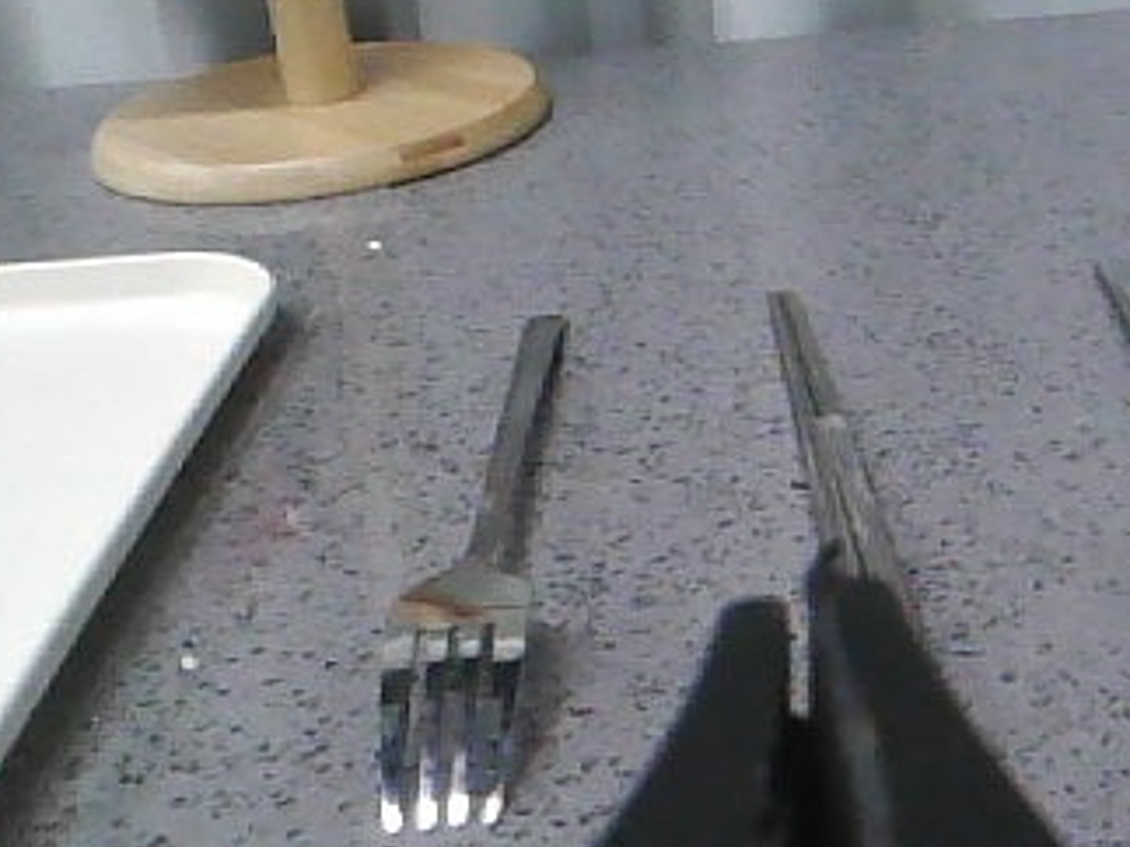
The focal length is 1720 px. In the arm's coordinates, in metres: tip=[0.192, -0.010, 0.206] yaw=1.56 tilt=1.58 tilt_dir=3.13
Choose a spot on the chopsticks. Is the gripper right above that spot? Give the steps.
Chopsticks: at (823, 446)
Going straight down, the gripper lands: below the picture
Error right in the picture ~ -0.004 m
Error up in the picture ~ 0.224 m
Picture right, in the arm's axes = (cos(yaw), sin(yaw)) = (cos(1.56), sin(1.56)) = (0.011, 1.000)
Picture up, in the arm's axes = (-sin(yaw), cos(yaw)) = (-1.000, 0.011)
Move = error right * picture right + error up * picture up = -0.004 * (0.011, 1.000) + 0.224 * (-1.000, 0.011) = (-0.224, -0.002) m
Goal = tip + move = (0.192, -0.010) + (-0.224, -0.002) = (-0.032, -0.012) m
Length of the move = sqrt((-0.224)**2 + (-0.002)**2) = 0.224 m
Lined up (within 0.02 m)? 0.224 >= 0.02, so no
